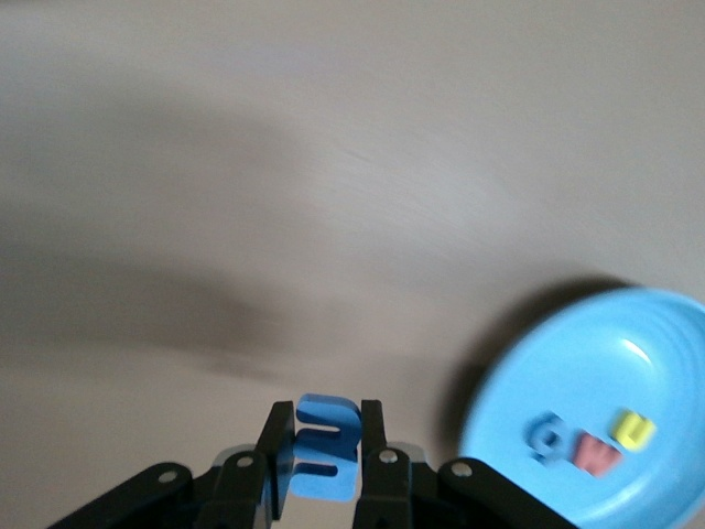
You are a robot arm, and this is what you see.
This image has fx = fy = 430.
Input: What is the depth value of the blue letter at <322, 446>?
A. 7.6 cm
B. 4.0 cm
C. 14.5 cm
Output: C. 14.5 cm
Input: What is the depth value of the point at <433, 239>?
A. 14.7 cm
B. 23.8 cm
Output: B. 23.8 cm
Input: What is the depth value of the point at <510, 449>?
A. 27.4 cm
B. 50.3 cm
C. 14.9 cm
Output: A. 27.4 cm
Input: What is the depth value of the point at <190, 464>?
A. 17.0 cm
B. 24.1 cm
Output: B. 24.1 cm
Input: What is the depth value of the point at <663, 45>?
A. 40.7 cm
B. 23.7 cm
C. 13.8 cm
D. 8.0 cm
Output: B. 23.7 cm
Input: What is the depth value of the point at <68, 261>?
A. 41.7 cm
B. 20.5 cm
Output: B. 20.5 cm
